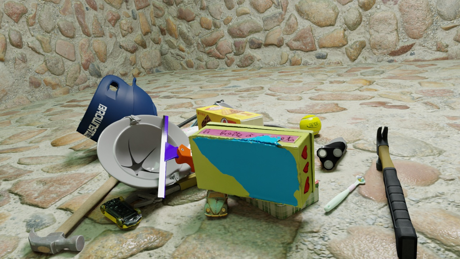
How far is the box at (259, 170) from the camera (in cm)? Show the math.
Edges: (192, 159), (315, 171)
Actual size across the line of sight: about 22.6 cm
Apparent size = sqrt((315 - 192)^2 + (171 - 159)^2) = 124 px
Focal length: about 330 px
Depth = focal length * actual size / apparent size = 330 * 22.6 / 124 = 60.1 cm
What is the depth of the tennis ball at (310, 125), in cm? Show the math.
Edges: (300, 119), (321, 128)
Actual size across the line of sight: about 6.7 cm
Apparent size = sqrt((321 - 300)^2 + (128 - 119)^2) = 23 px
Depth = focal length * actual size / apparent size = 330 * 6.7 / 23 = 96.1 cm
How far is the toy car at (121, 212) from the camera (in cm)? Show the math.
Edges: (107, 201), (136, 224)
Actual size across the line of sight: about 7.6 cm
Apparent size = sqrt((136 - 107)^2 + (224 - 201)^2) = 37 px
Depth = focal length * actual size / apparent size = 330 * 7.6 / 37 = 67.8 cm
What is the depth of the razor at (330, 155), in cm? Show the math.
Edges: (319, 160), (346, 143)
Actual size across the line of sight: about 7.9 cm
Apparent size = sqrt((346 - 319)^2 + (160 - 143)^2) = 32 px
Depth = focal length * actual size / apparent size = 330 * 7.9 / 32 = 81.5 cm
